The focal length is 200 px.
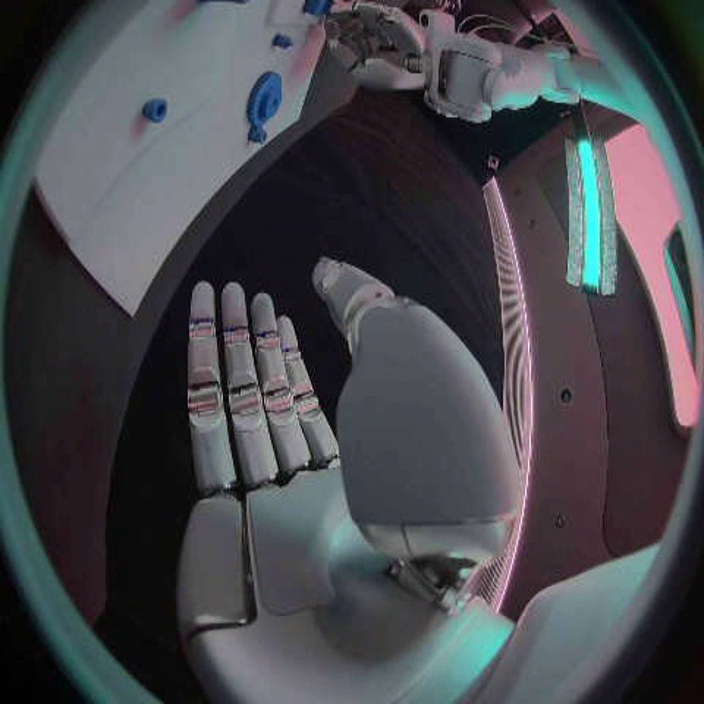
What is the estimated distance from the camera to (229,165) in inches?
7.41

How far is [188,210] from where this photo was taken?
0.530ft

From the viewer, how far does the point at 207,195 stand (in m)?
0.182

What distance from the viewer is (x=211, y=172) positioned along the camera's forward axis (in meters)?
0.166

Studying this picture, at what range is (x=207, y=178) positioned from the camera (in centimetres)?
16.4
